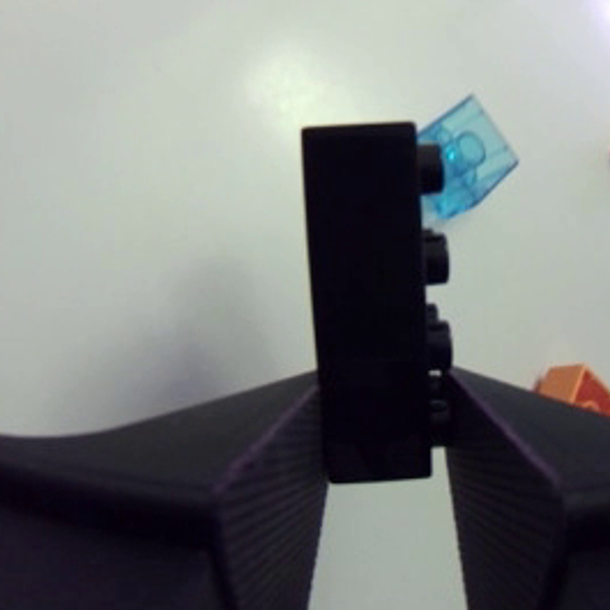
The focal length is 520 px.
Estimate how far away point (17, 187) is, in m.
0.12
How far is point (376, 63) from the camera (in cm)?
19.7
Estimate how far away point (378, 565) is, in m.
0.15
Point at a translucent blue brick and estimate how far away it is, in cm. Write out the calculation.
Position in the image: (479, 159)
Endpoints: (431, 122), (485, 197)
Span in the image = √((485 − 431)² + (197 − 122)²) = 92 px
Actual span ≈ 3.3 cm
Depth = focal length × actual span ÷ span in the image = 520 × 3.3 ÷ 92 = 18.7 cm
